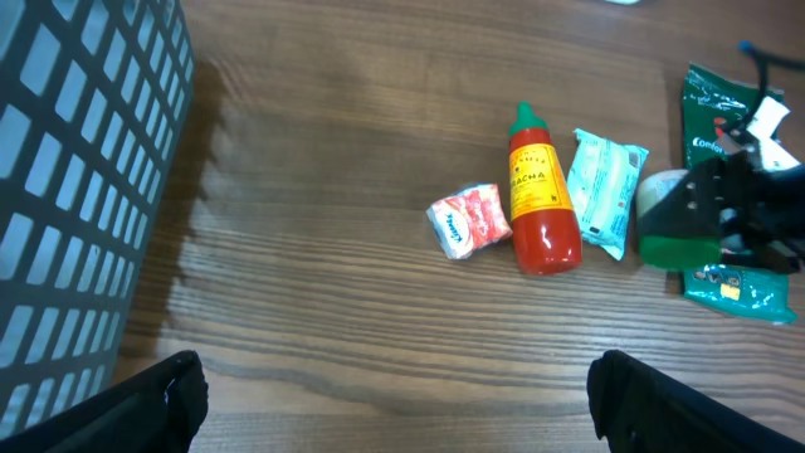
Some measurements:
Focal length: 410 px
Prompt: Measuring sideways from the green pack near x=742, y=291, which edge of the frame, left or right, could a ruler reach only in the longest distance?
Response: left

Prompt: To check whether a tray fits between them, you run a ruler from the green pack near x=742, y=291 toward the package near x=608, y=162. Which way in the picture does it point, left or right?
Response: left

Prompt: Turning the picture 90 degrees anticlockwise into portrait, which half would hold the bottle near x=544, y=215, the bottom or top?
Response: top

